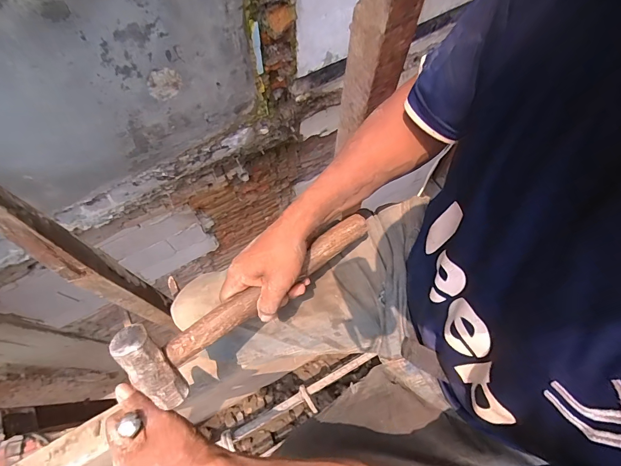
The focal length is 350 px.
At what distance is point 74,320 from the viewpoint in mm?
1961

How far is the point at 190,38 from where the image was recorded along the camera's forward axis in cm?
95.6

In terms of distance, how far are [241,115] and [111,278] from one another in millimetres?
882

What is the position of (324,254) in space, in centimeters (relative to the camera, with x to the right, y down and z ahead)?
(1.5, 2.6, 42.1)

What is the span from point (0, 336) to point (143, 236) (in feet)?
3.099

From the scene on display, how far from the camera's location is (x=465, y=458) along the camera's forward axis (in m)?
0.400

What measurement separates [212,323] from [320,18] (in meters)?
1.084

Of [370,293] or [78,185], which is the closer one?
[370,293]

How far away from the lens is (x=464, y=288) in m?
0.321

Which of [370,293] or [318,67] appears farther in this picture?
[318,67]

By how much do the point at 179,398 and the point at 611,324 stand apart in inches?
14.13

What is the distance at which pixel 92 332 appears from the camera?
7.243 ft

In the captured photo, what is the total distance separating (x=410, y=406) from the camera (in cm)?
43.9

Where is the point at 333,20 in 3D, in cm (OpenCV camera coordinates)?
(7.0, -69.1, 114.7)

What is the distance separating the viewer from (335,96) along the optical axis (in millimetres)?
1471

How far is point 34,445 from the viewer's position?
30.19 inches

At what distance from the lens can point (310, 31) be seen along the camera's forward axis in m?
1.140

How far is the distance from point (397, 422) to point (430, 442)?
0.040 metres

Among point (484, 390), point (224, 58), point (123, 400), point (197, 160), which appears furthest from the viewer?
point (197, 160)

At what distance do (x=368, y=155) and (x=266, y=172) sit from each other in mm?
1427

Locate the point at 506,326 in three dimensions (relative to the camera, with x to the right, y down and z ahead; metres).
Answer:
(0.138, 0.066, 0.263)

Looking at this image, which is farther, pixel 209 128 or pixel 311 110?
pixel 311 110

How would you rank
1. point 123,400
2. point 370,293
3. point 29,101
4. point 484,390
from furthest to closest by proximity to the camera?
point 29,101, point 370,293, point 123,400, point 484,390
